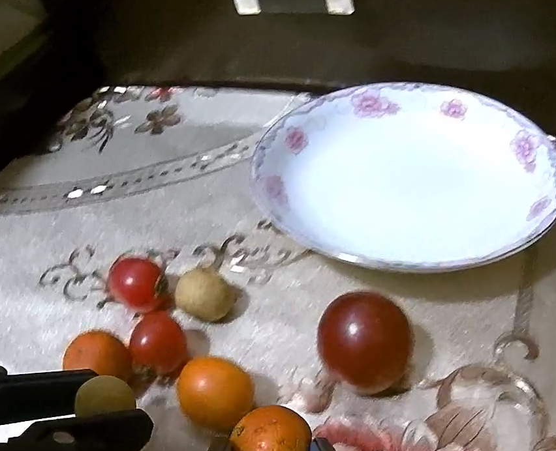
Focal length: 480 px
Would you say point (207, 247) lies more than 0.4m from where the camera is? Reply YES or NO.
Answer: NO
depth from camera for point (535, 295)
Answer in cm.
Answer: ~21.8cm
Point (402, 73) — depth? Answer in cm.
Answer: ~34.5cm
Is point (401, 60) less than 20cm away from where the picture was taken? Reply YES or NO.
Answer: NO
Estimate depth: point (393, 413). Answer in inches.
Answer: ~7.3in
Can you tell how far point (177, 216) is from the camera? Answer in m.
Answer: ~0.308m
